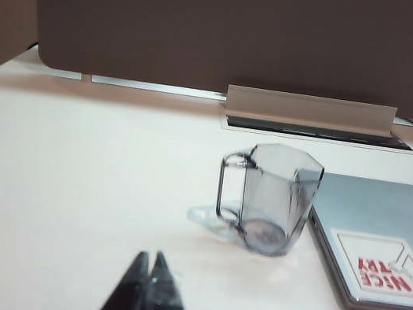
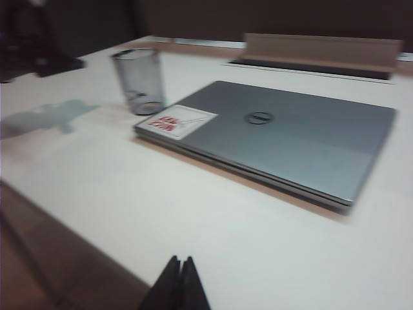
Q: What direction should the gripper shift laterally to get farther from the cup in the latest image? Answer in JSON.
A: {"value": "right"}
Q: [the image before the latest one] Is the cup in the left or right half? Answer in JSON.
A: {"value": "right"}
